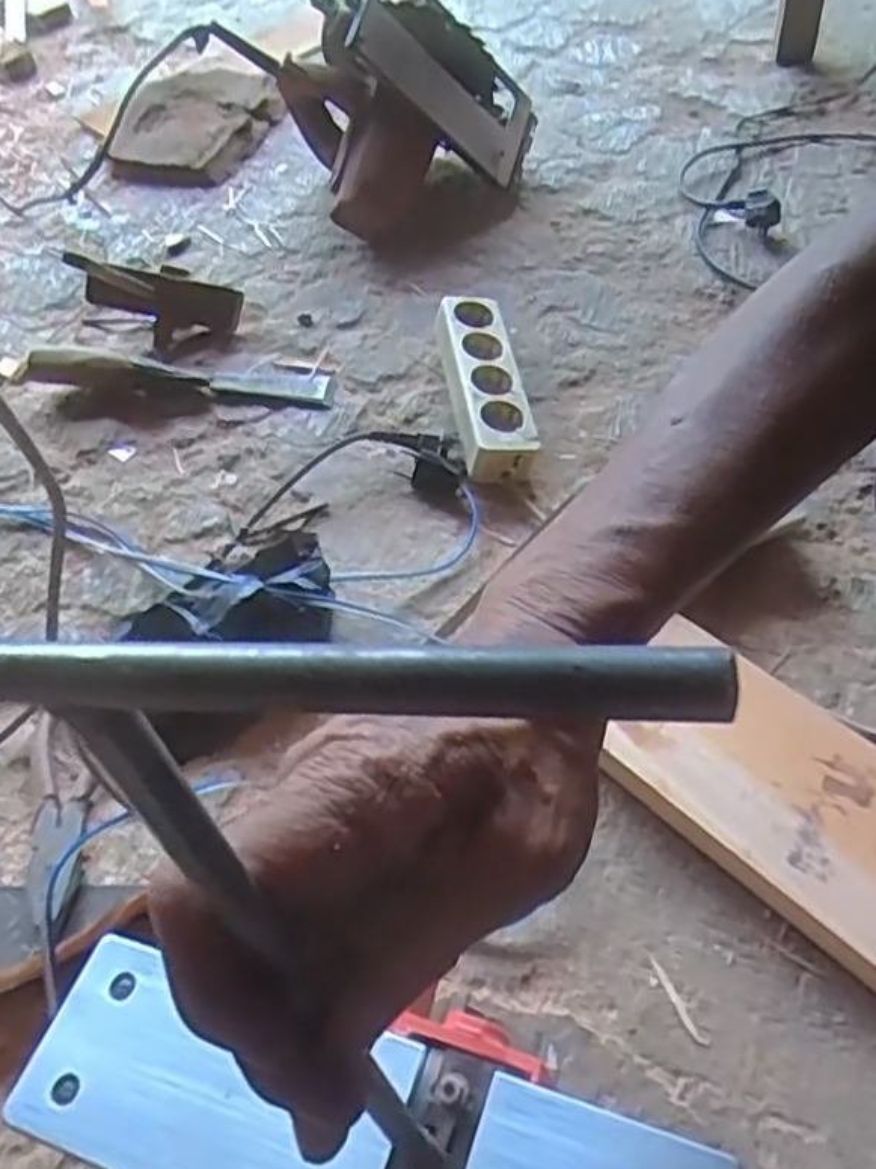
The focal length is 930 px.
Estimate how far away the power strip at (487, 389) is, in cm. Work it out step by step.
Opposite edges: (464, 297), (509, 481)
True size ≈ 16.8 cm
Size in pixels = √((509 - 464)² + (481 - 297)²) = 189 px
Distance from the camera = focal length · true size / size in pixels = 930 · 16.8 / 189 = 82.7 cm
